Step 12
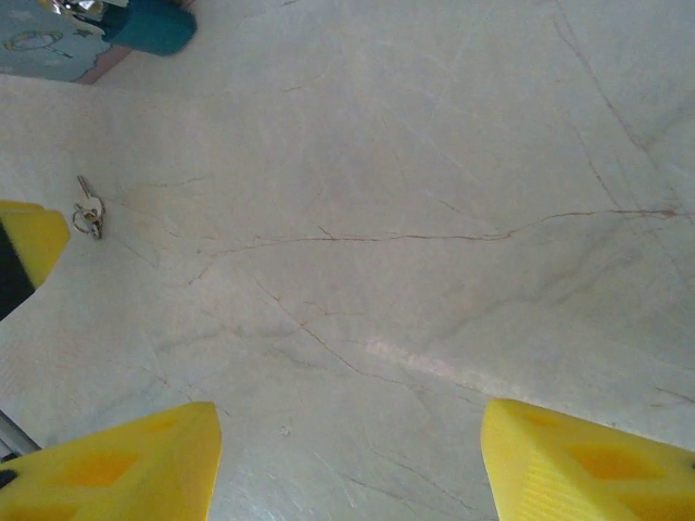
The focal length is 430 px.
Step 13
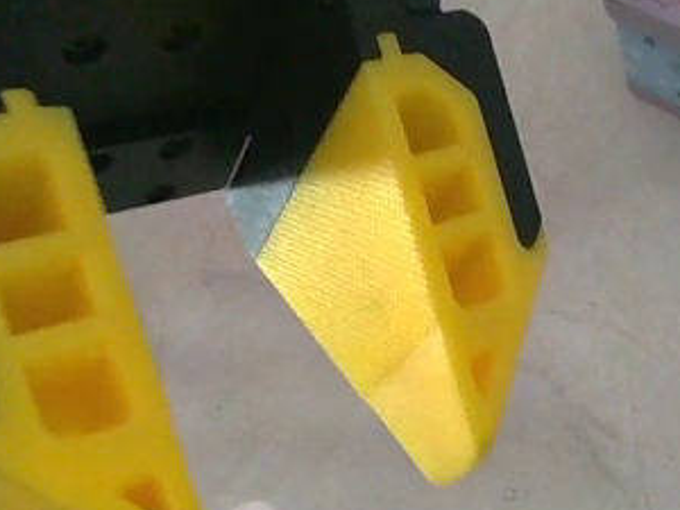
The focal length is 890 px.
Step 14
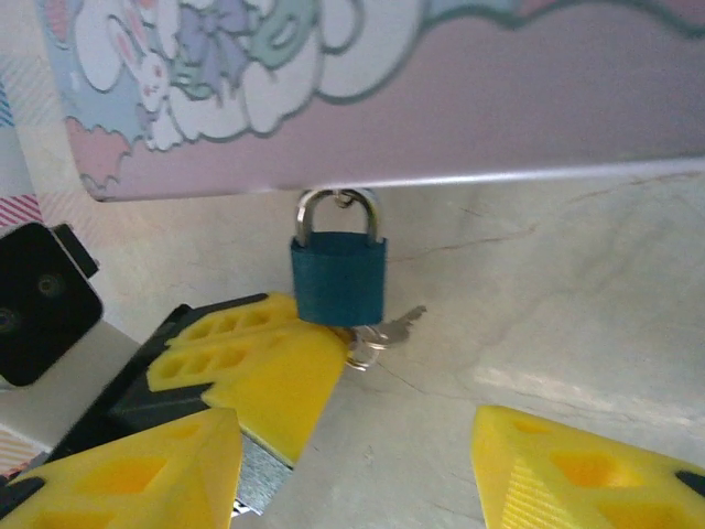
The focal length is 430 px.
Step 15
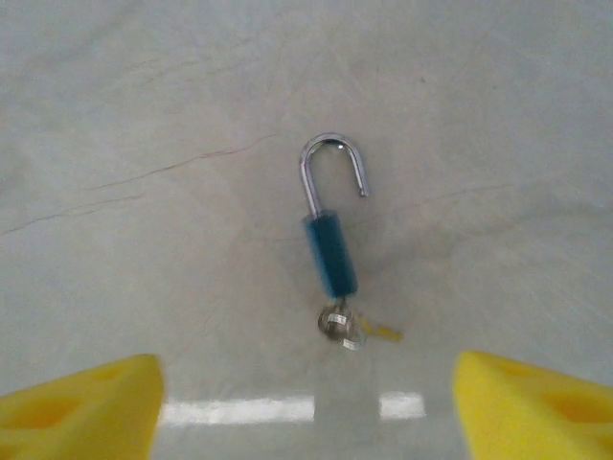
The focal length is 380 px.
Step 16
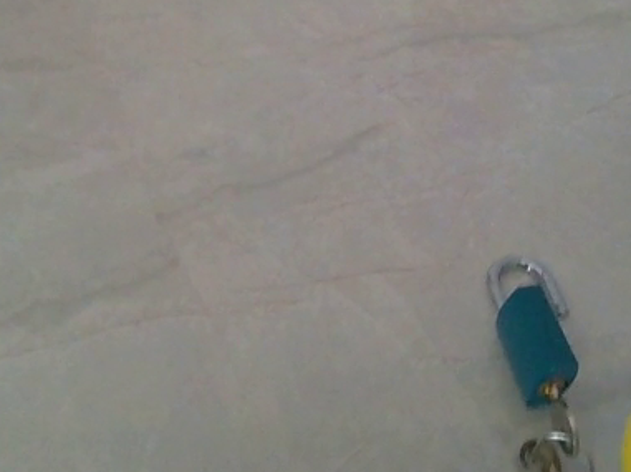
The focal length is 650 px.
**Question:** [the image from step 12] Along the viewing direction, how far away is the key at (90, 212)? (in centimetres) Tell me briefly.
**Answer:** Roughly 24.3cm.

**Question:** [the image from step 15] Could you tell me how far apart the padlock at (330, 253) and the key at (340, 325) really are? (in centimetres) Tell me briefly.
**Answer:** Roughly 3.7cm in a straight line.

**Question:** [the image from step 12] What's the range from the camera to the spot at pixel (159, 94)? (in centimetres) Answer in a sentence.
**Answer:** Its depth is about 18.8cm.

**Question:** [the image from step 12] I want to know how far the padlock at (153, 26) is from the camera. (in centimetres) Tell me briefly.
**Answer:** Maybe 15.6cm.

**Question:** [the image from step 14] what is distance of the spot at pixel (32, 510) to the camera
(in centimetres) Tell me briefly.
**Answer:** Depth: 5.7cm.

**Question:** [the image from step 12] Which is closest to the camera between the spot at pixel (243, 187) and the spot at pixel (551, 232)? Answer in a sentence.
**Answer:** The closer one is the spot at pixel (551, 232).

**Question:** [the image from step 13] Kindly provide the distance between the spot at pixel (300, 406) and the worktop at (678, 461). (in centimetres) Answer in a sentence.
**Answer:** I'd say 16.9cm.

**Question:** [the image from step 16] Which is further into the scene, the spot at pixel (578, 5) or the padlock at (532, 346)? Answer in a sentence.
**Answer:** I think the spot at pixel (578, 5).

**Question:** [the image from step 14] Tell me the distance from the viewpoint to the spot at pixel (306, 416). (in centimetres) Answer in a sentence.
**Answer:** It's about 12.2cm away.

